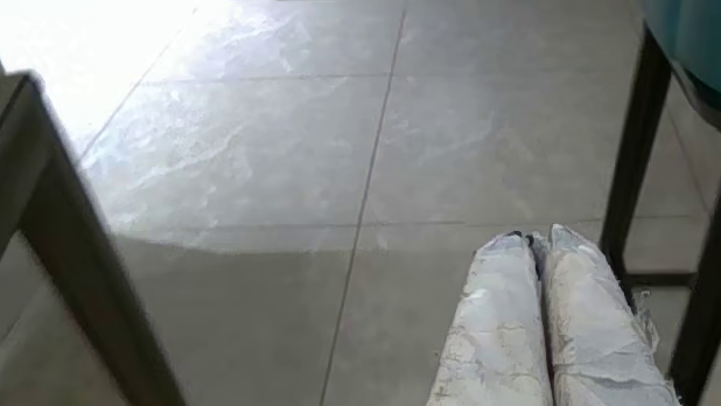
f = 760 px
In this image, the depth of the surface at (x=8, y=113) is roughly 0.49 m.
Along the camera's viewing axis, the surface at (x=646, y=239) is 1.23 m out.
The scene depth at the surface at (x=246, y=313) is 1.20 m.
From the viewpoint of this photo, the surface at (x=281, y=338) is 1.14 m away.
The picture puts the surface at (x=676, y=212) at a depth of 1.28 m.
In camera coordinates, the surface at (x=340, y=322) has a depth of 1.16 m.
